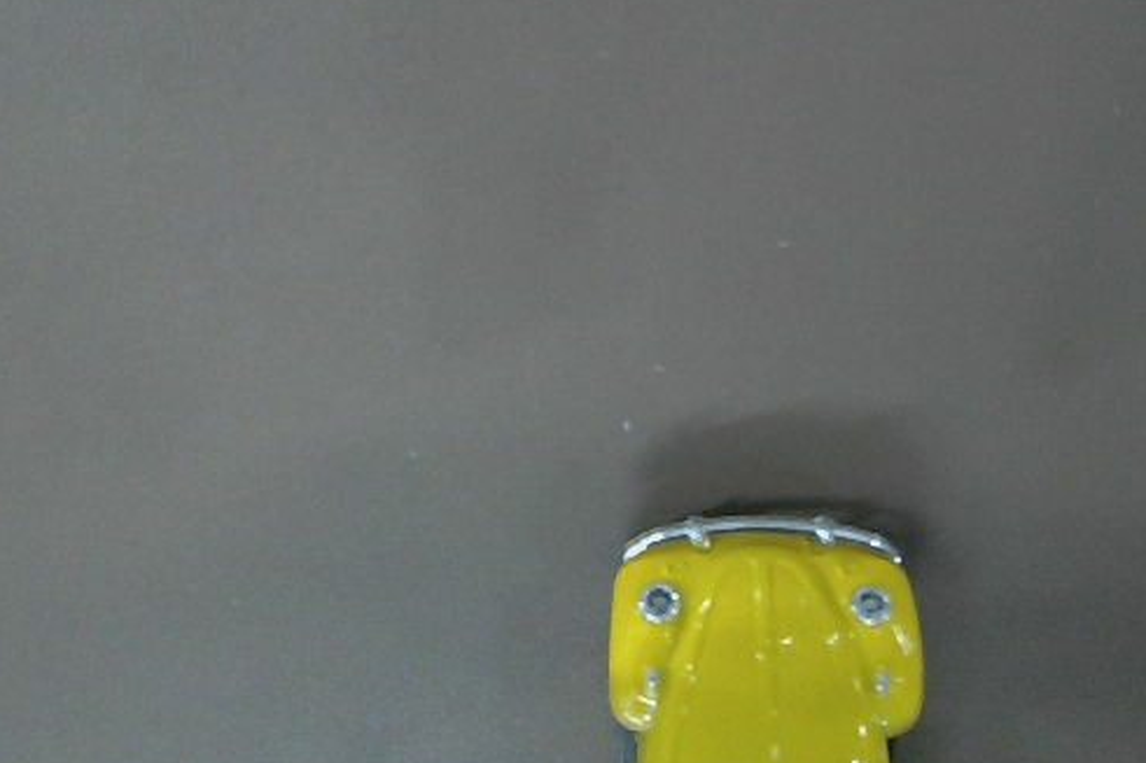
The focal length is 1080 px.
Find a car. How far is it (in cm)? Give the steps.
Pixel: (764, 647)
Endpoints: (610, 652), (920, 652)
Span in pixels = 920 − 610 = 310 px
Actual span ≈ 4.7 cm
Distance from the camera = focal length × actual span / span in pixels = 1080 × 4.7 / 310 = 16.4 cm
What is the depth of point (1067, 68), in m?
0.156
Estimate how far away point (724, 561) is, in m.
0.167
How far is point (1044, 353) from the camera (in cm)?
17.0
